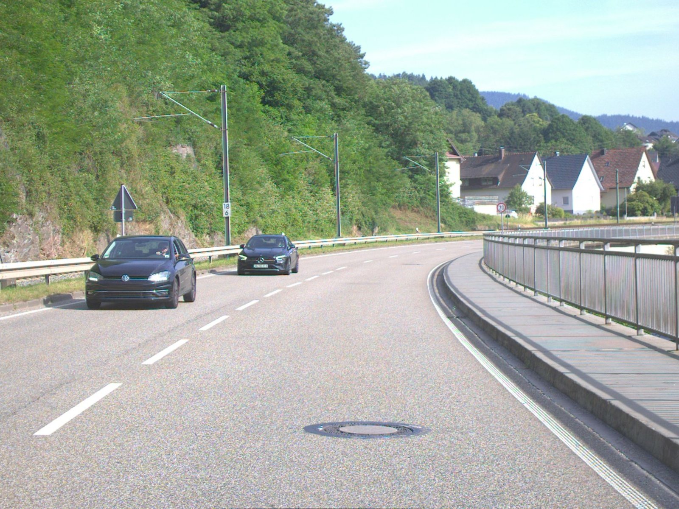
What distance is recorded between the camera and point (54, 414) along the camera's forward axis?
12.0 m

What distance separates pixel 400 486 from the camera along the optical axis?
882cm

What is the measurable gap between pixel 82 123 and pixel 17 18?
5.43 m

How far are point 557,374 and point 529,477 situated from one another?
5.76 metres

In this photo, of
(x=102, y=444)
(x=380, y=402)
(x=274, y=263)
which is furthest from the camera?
(x=274, y=263)

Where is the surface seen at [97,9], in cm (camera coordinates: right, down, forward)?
(-1232, -1241, 7395)

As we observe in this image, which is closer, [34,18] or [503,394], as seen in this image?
[503,394]

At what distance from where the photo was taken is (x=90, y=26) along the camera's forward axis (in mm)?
72603

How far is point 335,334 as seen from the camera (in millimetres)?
21532

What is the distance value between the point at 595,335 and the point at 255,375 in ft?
17.7

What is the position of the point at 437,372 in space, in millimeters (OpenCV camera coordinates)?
(1075, 1285, 15999)

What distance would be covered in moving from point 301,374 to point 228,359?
1875 mm

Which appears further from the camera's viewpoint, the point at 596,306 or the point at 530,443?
the point at 596,306

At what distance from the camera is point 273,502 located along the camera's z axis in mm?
8269

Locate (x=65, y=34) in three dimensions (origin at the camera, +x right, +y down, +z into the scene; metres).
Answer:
(-11.71, -9.34, 61.89)

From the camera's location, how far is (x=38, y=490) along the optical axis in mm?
8523

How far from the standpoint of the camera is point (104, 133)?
226ft

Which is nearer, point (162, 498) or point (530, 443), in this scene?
point (162, 498)

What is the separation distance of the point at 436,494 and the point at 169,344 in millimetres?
11113

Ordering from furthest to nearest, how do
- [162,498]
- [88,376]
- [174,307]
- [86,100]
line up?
1. [86,100]
2. [174,307]
3. [88,376]
4. [162,498]

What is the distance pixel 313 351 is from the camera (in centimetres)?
1869

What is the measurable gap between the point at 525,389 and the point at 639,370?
1.14 m

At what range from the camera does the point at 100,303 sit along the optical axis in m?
29.9
